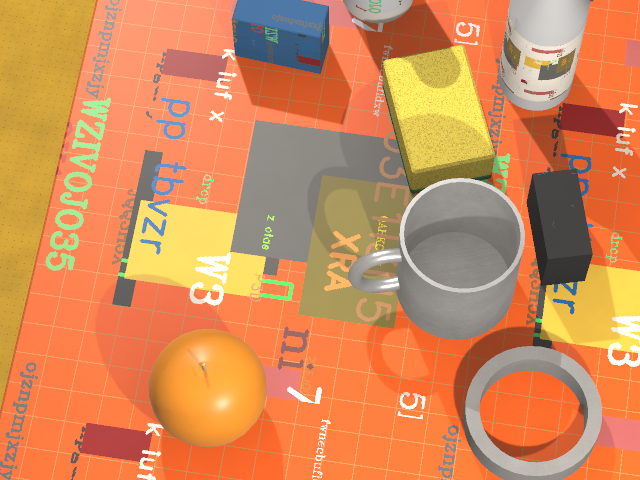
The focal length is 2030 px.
Is distance camera to the box near (282,32) smaller than 9.7 ft?
=> yes
From the camera, how far is the block near (559,227)? Reply in plain English.
=> The block near (559,227) sits about 4.7 ft away.
At what distance from the camera does the sponge near (437,117) appear? Reply in plain English.
=> Estimated at 4.9 ft.
